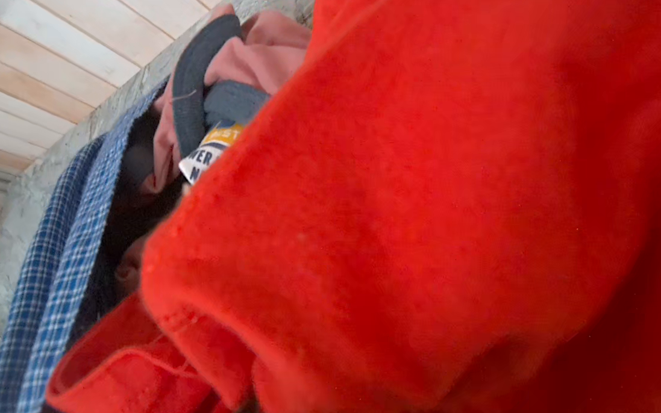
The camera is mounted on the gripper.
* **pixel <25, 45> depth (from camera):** 463 millimeters
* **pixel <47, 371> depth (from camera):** 145 millimeters
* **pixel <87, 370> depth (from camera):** 127 millimeters
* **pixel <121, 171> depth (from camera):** 204 millimeters
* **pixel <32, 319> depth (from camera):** 195 millimeters
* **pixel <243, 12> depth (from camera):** 373 millimeters
